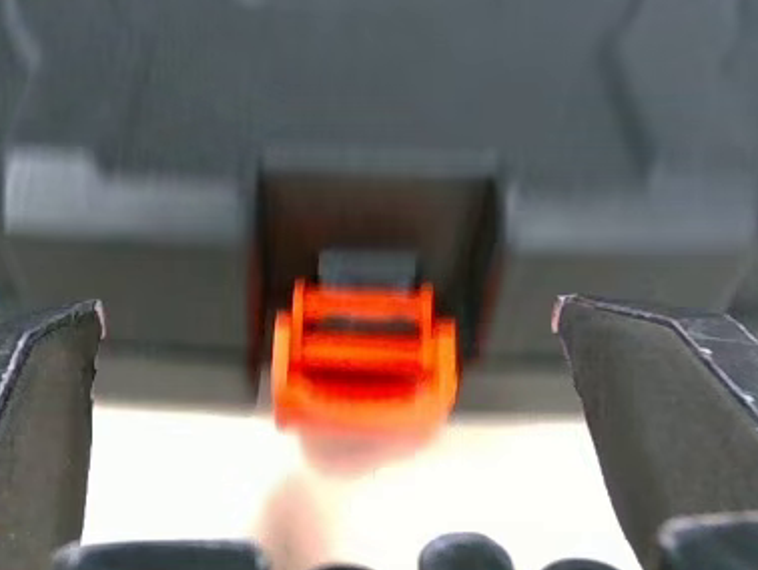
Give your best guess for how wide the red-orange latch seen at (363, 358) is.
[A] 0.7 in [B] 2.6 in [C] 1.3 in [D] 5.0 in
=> [C]
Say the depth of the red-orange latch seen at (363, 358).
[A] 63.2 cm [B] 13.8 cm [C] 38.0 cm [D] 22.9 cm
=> [B]
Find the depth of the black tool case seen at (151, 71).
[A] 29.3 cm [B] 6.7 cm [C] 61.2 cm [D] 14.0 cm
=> [D]
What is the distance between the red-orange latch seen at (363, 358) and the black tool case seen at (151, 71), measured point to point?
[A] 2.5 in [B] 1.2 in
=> [A]
